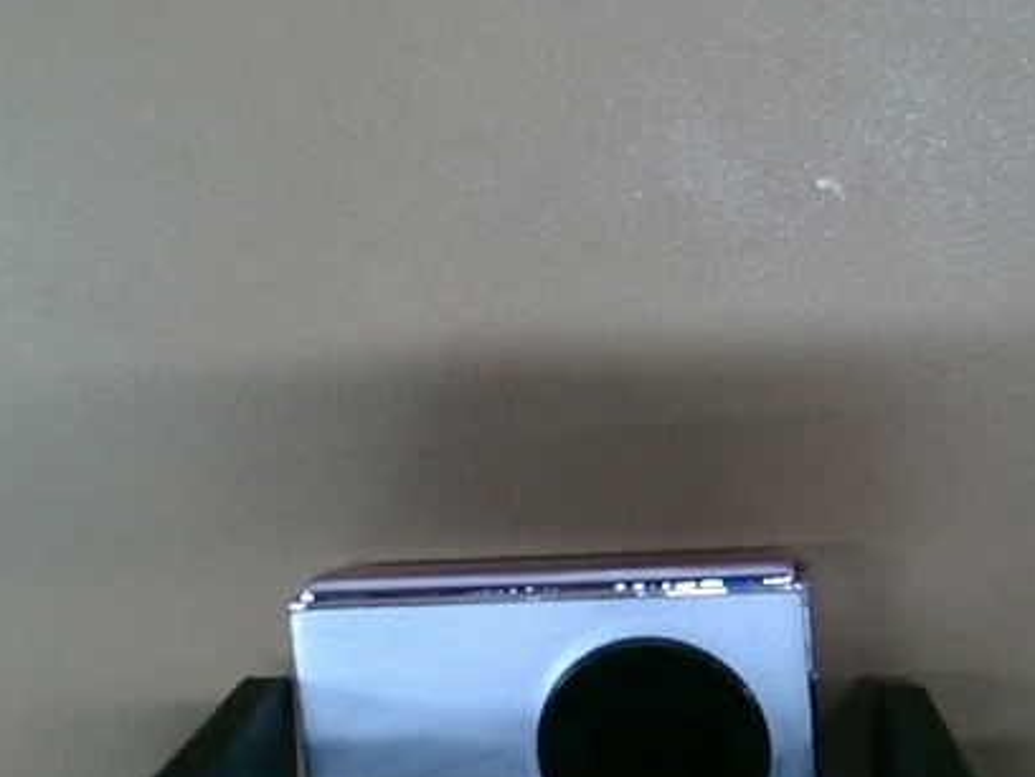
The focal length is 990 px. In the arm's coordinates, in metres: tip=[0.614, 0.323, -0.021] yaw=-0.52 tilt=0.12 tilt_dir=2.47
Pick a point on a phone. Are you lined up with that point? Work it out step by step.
Phone: pixel (424, 742)
Going straight down, the gripper lands at: (588, 705)
Gap right in the image ≈ -0.018 m
Gap up in the image ≈ 0.007 m (measured parallel to the ground, though from here the point appears below the landing spot)
Image right, in the arm's axes = (cos(yaw), sin(yaw)) = (cos(-0.52), sin(-0.52)) = (0.868, -0.497)
Image up, in the arm's axes = (-sin(yaw), cos(yaw)) = (0.497, 0.868)
Move = gap right * image right + gap up * image up = -0.018 * (0.868, -0.497) + 0.007 * (0.497, 0.868) = (-0.012, 0.015) m
Target = tip + move = (0.614, 0.323) + (-0.012, 0.015) = (0.602, 0.338) m
Distance to move = sqrt((-0.012)^2 + 0.015^2) = 0.019 m
Lined up (within 0.02 m)? 0.019 < 0.02, so yes
